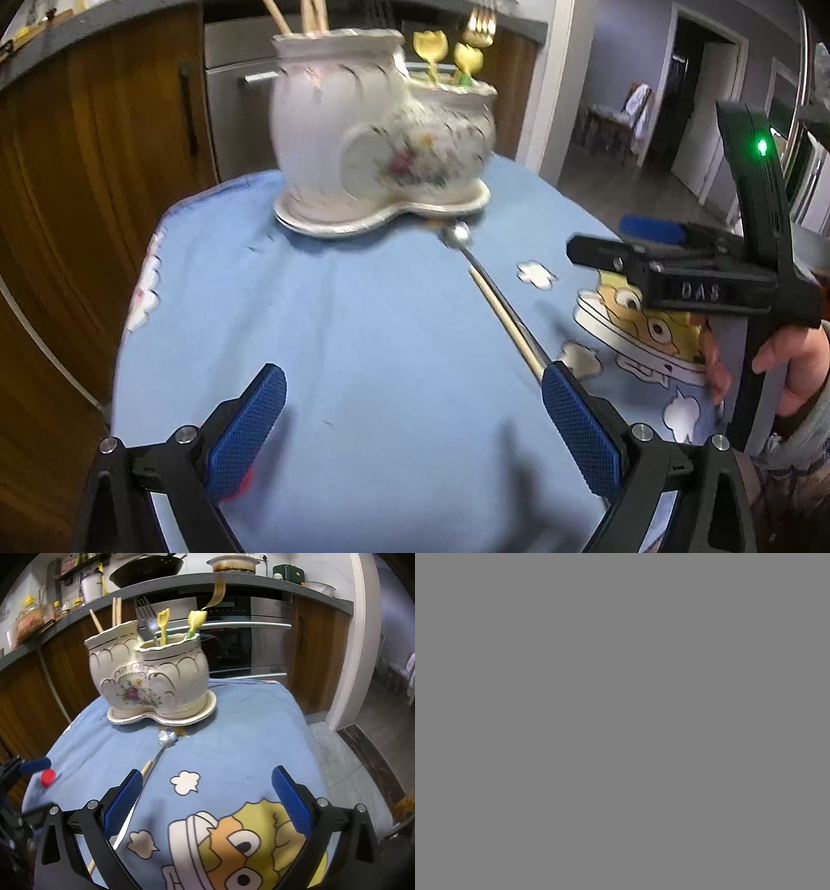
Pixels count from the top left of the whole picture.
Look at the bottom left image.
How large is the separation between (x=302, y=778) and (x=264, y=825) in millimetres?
66

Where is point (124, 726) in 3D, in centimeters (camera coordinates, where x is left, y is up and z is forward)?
(13.5, -0.8, 23.9)

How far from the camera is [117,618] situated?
18.8cm

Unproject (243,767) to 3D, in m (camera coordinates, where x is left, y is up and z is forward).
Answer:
(-0.039, -0.050, 0.166)

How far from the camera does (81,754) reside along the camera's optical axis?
194 mm

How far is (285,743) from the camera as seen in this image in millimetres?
183

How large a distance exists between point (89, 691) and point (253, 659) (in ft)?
2.237

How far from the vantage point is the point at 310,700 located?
2.573ft

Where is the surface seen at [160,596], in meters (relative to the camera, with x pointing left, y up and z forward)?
(0.155, 0.414, 0.399)

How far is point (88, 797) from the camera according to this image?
0.458ft

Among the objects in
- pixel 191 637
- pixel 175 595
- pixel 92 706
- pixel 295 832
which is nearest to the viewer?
pixel 295 832

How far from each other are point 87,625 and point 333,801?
1251mm

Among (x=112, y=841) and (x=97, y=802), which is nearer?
(x=97, y=802)

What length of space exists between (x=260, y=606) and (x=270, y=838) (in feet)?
2.113

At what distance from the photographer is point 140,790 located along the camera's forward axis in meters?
0.103

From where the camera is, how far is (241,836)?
0.109 m

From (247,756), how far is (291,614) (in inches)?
24.77

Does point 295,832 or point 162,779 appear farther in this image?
point 162,779

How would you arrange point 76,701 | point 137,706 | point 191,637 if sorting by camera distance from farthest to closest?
point 76,701, point 137,706, point 191,637

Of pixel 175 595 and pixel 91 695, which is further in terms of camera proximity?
pixel 91 695

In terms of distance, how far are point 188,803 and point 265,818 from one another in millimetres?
74

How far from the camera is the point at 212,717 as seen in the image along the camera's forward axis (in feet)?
0.776

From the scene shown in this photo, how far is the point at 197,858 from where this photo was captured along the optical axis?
9.7cm
